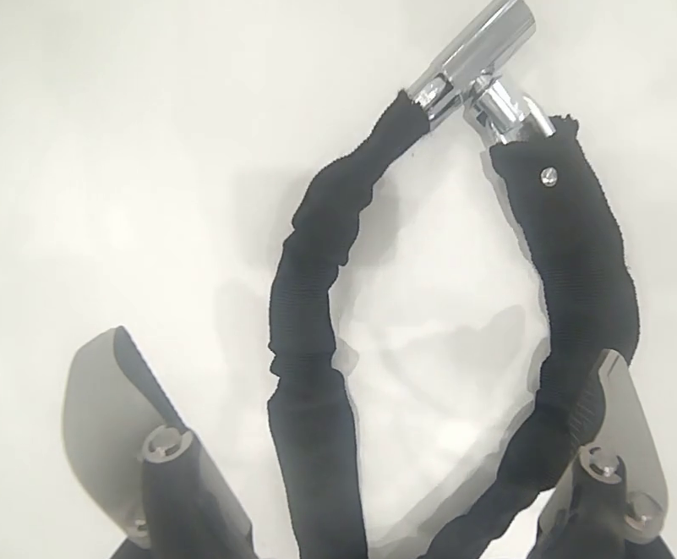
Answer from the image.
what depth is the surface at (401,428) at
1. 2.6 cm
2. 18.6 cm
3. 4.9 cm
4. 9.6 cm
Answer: 2. 18.6 cm
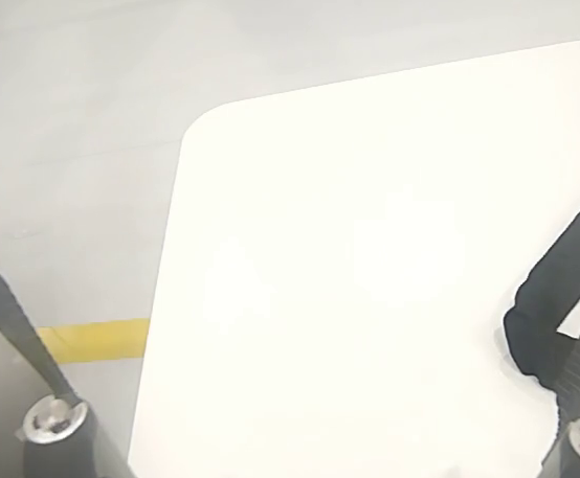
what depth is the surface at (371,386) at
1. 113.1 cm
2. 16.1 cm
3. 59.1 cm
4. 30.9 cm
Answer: 4. 30.9 cm
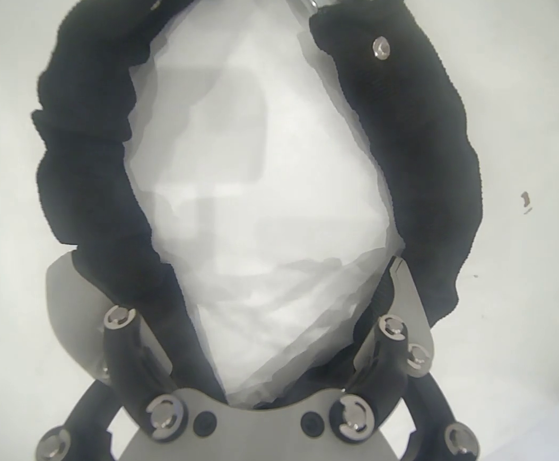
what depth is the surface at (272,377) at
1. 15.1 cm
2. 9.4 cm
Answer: 1. 15.1 cm
